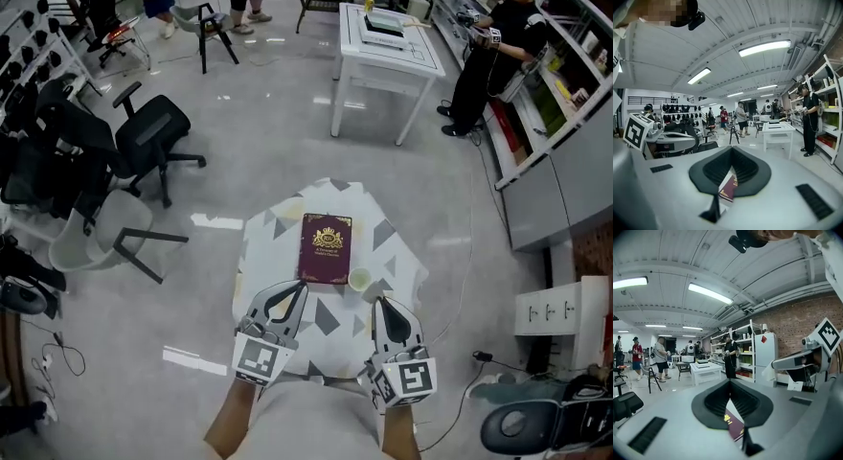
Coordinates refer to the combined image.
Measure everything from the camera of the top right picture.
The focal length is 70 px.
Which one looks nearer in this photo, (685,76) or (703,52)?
(703,52)

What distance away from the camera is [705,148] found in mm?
1243

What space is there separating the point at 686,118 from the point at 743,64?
8.459 feet

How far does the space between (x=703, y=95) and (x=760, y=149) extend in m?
4.560

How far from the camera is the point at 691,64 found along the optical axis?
5.824ft

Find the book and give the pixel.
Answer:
[728, 187]

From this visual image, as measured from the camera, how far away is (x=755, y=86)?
439.1 cm

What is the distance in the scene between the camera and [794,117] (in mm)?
2385

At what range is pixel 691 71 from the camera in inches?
74.13

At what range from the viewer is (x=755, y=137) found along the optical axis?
278.2 cm

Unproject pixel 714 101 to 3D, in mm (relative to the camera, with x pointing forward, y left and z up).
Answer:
(4750, 987, 981)

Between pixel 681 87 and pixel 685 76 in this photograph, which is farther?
pixel 681 87

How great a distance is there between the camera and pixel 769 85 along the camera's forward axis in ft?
10.970

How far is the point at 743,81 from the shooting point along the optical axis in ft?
11.670

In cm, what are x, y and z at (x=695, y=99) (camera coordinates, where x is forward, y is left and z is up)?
(421.6, 213.9, 101.7)

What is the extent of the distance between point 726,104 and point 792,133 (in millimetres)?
4293

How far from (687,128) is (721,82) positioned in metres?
3.027

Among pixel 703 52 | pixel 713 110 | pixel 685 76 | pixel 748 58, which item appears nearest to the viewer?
pixel 703 52
